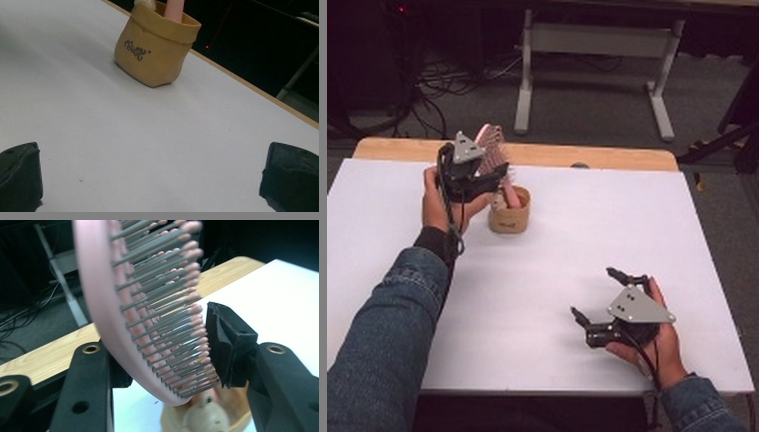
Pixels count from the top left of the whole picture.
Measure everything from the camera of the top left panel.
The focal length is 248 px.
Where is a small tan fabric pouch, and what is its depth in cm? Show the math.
Location: (156, 50)
Edge pixels: (138, 79), (166, 19)
Size in pixels = √((166 - 138)² + (79 - 19)²) = 66 px
Actual size ≈ 7.1 cm
Distance = focal length · actual size / size in pixels = 248 · 7.1 / 66 = 26.7 cm
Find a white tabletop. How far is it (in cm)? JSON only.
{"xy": [4, 85], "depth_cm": 21.1}
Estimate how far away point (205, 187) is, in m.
0.189
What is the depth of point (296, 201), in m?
0.073
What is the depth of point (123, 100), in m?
0.252
